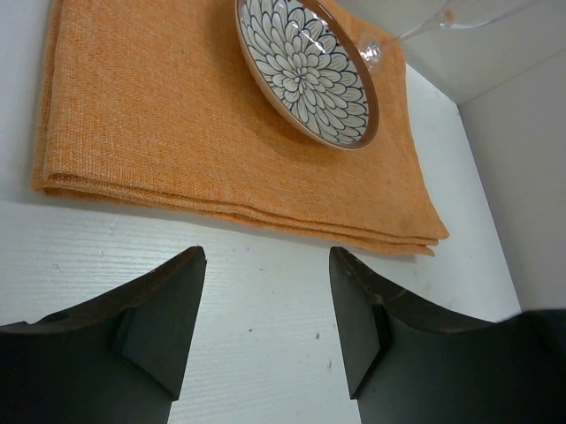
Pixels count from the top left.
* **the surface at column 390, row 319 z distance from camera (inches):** 2.9
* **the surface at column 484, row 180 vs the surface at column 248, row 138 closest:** surface at column 248, row 138
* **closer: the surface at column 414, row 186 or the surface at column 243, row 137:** surface at column 243, row 137
